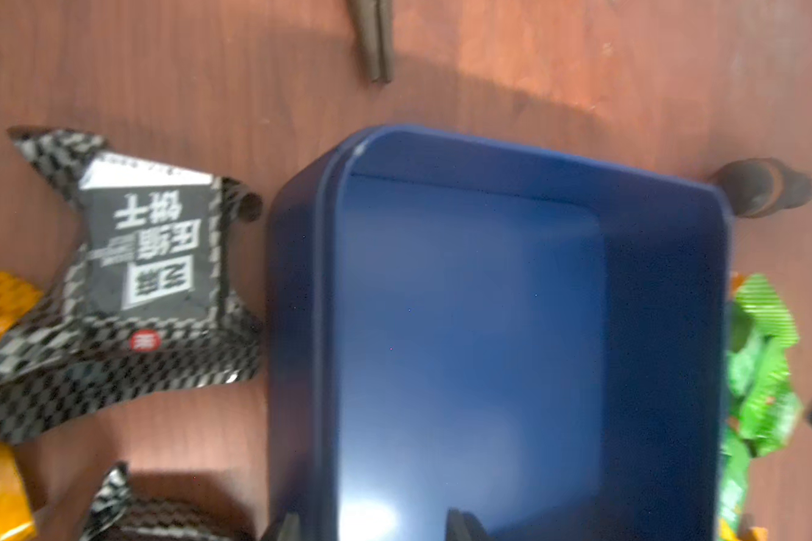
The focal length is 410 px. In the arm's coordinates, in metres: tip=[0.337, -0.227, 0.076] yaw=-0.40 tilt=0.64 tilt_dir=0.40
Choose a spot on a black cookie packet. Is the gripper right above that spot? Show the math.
Black cookie packet: at (143, 323)
Where the gripper would land: (299, 437)
Offset right in the picture ≈ -0.048 m
Offset up in the picture ≈ 0.044 m
Picture right, in the arm's axes = (cos(yaw), sin(yaw)) = (cos(-0.40), sin(-0.40)) = (0.921, -0.389)
Picture up, in the arm's axes = (-sin(yaw), cos(yaw)) = (0.389, 0.921)
Move = offset right · picture right + offset up · picture up = -0.048 · (0.921, -0.389) + 0.044 · (0.389, 0.921) = (-0.027, 0.059) m
Target = tip + move = (0.337, -0.227) + (-0.027, 0.059) = (0.310, -0.168) m
Distance to move = √((-0.027)² + 0.059²) = 0.065 m
Lined up (within 0.02 m)? 0.065 ≥ 0.02, so no
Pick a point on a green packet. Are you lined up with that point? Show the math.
Green packet: at (736, 455)
Where the gripper would land: (299, 437)
Offset right in the picture ≈ 0.298 m
Offset up in the picture ≈ -0.056 m
Picture right, in the arm's axes = (cos(yaw), sin(yaw)) = (cos(-0.40), sin(-0.40)) = (0.921, -0.389)
Picture up, in the arm's axes = (-sin(yaw), cos(yaw)) = (0.389, 0.921)
Move = offset right · picture right + offset up · picture up = 0.298 · (0.921, -0.389) + (-0.056) · (0.389, 0.921) = (0.253, -0.167) m
Target = tip + move = (0.337, -0.227) + (0.253, -0.167) = (0.590, -0.394) m
Distance to move = √(0.253² + (-0.167)²) = 0.303 m
Lined up (within 0.02 m)? 0.303 ≥ 0.02, so no
